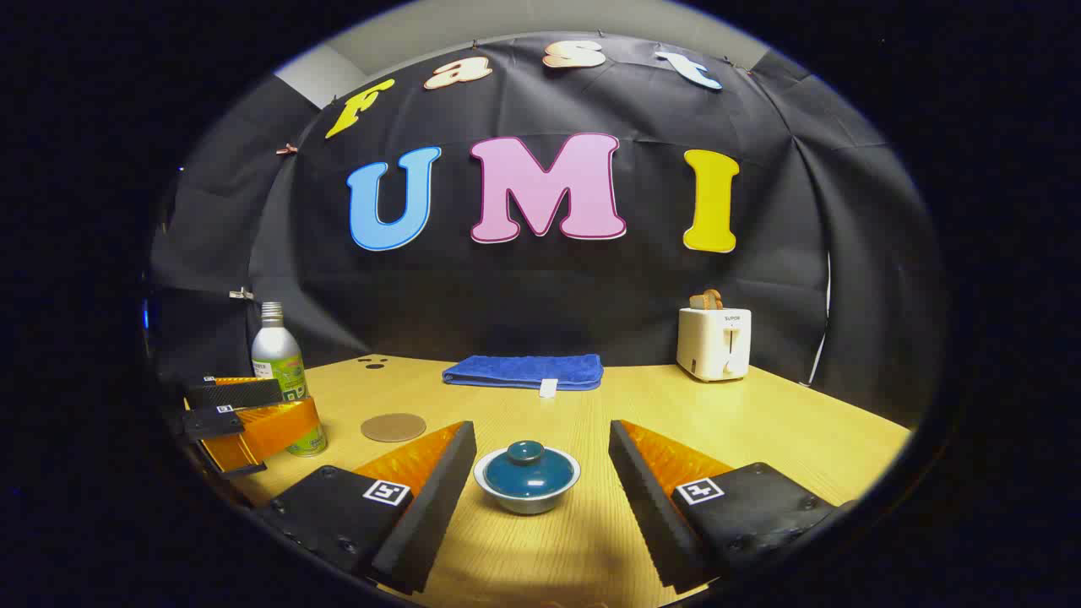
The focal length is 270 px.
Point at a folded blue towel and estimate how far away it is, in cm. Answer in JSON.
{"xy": [525, 371], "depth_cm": 62.0}
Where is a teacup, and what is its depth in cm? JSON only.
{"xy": [527, 488], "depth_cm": 15.2}
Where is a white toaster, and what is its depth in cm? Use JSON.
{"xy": [714, 342], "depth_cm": 48.4}
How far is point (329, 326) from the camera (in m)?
0.755
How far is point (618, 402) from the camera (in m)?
0.461
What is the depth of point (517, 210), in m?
0.648
